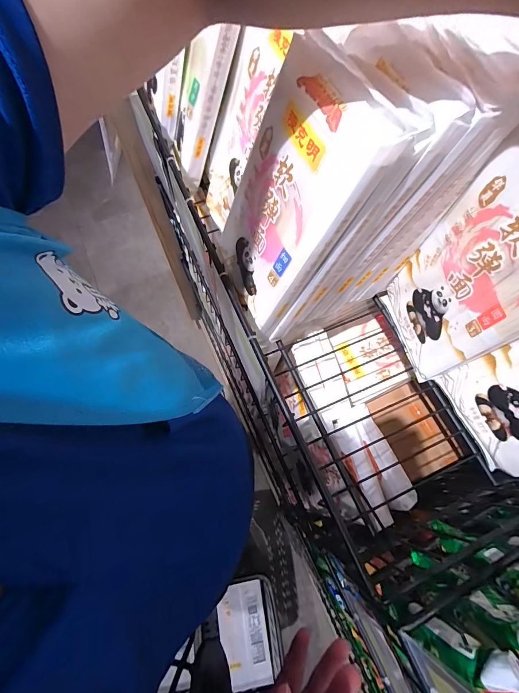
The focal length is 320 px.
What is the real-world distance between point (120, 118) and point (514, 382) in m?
0.774

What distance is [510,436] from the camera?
345 mm

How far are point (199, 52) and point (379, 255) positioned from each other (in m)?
0.342

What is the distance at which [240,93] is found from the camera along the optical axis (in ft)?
1.242

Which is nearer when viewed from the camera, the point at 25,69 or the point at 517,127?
the point at 25,69

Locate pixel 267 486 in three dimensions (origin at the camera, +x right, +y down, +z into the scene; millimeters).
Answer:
(34, 570, 1314)

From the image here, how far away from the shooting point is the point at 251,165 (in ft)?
1.038

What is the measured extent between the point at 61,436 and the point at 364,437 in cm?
34.8

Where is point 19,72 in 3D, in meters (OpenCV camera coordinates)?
(-0.097, -0.111, 0.131)

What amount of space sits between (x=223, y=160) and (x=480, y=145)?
1.040ft

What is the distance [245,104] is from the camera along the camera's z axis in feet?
1.239

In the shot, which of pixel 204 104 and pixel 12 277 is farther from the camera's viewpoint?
pixel 204 104

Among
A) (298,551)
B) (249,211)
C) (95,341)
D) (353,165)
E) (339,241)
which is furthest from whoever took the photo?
(298,551)

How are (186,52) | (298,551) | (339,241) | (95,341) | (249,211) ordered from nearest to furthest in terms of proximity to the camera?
(95,341)
(339,241)
(249,211)
(186,52)
(298,551)

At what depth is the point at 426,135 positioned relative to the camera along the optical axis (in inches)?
8.67

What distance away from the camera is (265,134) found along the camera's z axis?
0.288m

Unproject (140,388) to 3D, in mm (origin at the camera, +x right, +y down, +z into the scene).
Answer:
(-76, 27, 209)

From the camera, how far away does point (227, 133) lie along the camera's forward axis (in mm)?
424

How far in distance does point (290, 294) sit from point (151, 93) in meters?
0.393

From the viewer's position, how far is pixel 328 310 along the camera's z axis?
0.419m

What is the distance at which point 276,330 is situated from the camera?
39.5 centimetres

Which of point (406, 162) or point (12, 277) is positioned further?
point (406, 162)

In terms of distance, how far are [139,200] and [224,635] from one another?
6.476 ft
